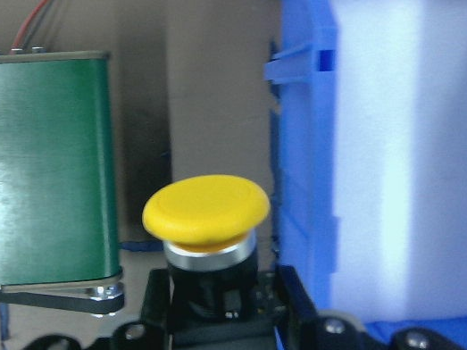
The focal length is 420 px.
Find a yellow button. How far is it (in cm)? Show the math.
Position in the image: (204, 212)
Edges: (145, 226), (267, 197)
Size in the image = sqrt((267 - 145)^2 + (226 - 197)^2) = 125 px
Actual size: about 4.3 cm
Depth = focal length * actual size / size in the image = 420 * 4.3 / 125 = 14.4 cm
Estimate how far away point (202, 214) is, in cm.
13.2
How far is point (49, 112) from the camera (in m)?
0.276
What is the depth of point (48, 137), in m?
0.279
